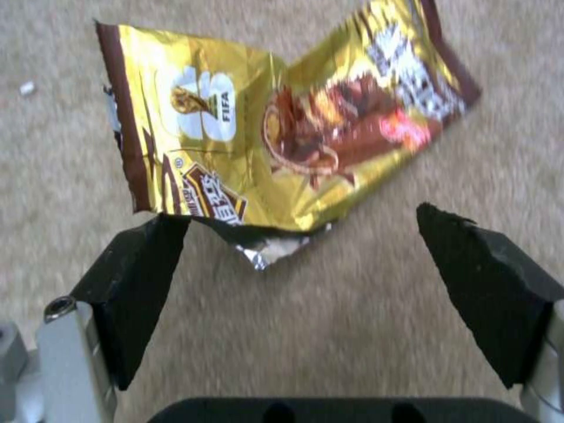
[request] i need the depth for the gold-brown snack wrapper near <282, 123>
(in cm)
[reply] Approximately 14.3 centimetres.
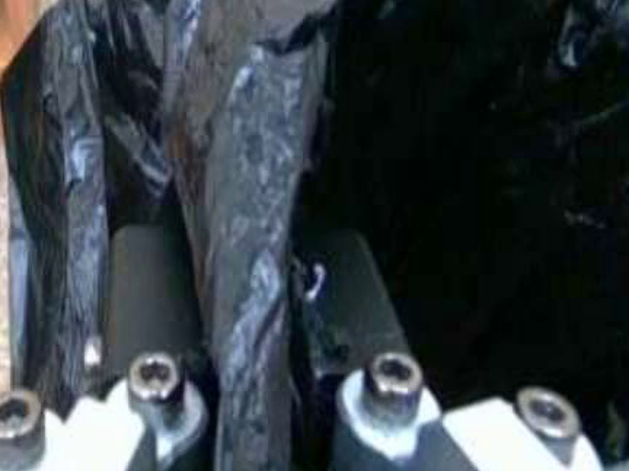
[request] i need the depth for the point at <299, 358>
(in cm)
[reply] Approximately 10.4 centimetres.
